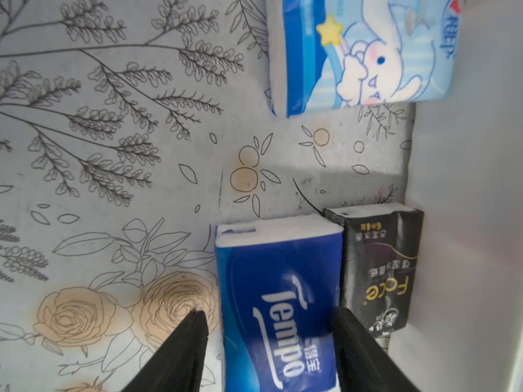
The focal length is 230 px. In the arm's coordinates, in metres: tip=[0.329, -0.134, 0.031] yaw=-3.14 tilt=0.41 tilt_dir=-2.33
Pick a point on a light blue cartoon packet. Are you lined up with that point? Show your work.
Light blue cartoon packet: at (364, 41)
Where the gripper would land: (264, 318)
Offset right in the image ≈ 0.033 m
Offset up in the image ≈ 0.099 m
Image right, in the arm's axes = (cos(yaw), sin(yaw)) = (cos(-3.14), sin(-3.14)) = (-1.000, -0.002)
Image up, in the arm's axes = (-sin(yaw), cos(yaw)) = (0.002, -1.000)
Move = offset right · image right + offset up · image up = 0.033 · (-1.000, -0.002) + 0.099 · (0.002, -1.000) = (-0.033, -0.099) m
Target = tip + move = (0.329, -0.134) + (-0.033, -0.099) = (0.296, -0.233) m
Distance to move = √((-0.033)² + (-0.099)²) = 0.104 m
Lined up (within 0.02 m)? 0.104 ≥ 0.02, so no
